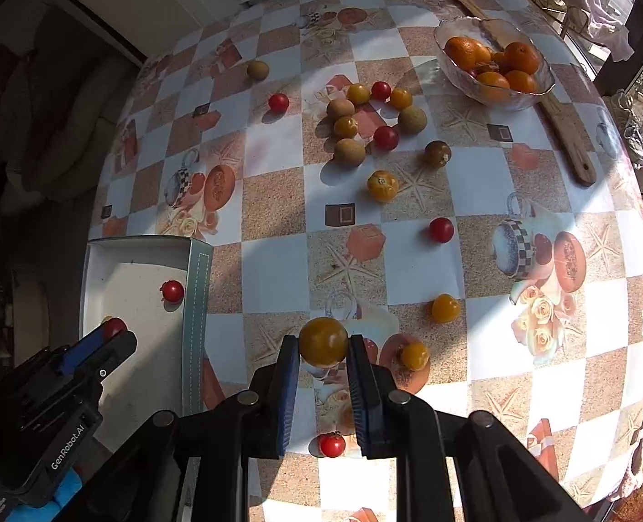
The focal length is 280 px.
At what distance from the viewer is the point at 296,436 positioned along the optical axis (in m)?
0.213

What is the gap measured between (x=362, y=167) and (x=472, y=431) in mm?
221

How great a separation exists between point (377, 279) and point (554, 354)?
17.3 cm

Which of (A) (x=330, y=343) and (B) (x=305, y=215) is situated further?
(B) (x=305, y=215)

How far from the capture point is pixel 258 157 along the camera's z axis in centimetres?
26.7

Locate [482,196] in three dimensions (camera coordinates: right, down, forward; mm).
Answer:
(135, -56, 205)

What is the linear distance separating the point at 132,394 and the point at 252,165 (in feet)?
1.016

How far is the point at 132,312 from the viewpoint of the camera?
0.914 feet

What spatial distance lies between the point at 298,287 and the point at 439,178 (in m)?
0.152

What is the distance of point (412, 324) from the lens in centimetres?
20.5

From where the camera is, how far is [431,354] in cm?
19.8

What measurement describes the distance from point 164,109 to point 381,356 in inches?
17.32

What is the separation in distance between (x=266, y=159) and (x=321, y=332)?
20.8cm

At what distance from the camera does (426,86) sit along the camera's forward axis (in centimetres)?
23.3

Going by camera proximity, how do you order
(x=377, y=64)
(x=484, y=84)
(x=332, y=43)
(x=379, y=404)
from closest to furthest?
(x=379, y=404)
(x=484, y=84)
(x=377, y=64)
(x=332, y=43)

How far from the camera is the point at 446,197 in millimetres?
213

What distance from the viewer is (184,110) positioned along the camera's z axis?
0.318m

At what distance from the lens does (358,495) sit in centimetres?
18.7

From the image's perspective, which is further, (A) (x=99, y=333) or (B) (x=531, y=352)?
(B) (x=531, y=352)

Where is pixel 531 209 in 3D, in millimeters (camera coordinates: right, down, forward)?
(182, -47, 191)

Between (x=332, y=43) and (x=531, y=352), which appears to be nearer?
(x=531, y=352)

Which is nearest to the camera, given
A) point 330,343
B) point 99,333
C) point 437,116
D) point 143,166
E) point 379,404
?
point 379,404

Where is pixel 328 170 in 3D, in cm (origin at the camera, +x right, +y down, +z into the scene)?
(0.6, -8.2, 24.4)
